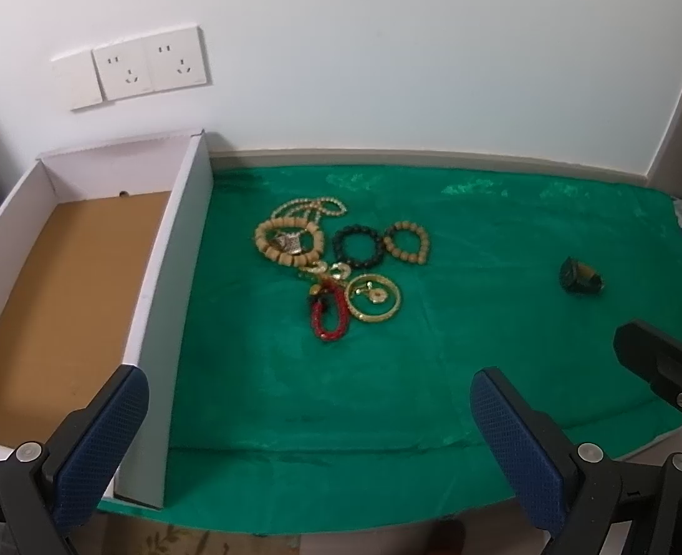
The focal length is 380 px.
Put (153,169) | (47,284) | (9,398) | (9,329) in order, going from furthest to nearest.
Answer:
(153,169) > (47,284) > (9,329) > (9,398)

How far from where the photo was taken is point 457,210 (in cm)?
55.2

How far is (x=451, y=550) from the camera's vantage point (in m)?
0.81

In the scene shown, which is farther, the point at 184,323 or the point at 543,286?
the point at 543,286

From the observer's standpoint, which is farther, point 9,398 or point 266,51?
point 266,51

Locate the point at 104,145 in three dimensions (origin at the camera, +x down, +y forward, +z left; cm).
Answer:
(-20.0, 48.4, 35.9)

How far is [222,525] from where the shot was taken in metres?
0.28

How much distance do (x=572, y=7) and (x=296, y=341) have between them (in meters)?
0.61

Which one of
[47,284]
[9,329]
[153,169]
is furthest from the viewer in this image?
[153,169]

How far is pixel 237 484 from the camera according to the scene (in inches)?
12.02

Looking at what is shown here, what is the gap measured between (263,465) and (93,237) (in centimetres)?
41.4

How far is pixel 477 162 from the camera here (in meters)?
0.59

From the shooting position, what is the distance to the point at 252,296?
441 mm

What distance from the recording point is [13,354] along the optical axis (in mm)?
349

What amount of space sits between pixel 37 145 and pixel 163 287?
0.45 meters

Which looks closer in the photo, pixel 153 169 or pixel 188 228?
pixel 188 228

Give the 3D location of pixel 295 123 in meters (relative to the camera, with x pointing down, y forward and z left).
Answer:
(-0.227, 0.537, 0.066)

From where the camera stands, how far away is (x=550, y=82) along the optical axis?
490 millimetres

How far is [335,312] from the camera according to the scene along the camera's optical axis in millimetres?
434

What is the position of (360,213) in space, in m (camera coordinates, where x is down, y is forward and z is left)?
(-0.091, 0.541, -0.027)

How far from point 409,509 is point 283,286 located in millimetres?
285

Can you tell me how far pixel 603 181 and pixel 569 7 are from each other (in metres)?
0.36

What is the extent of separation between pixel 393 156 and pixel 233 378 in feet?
1.32
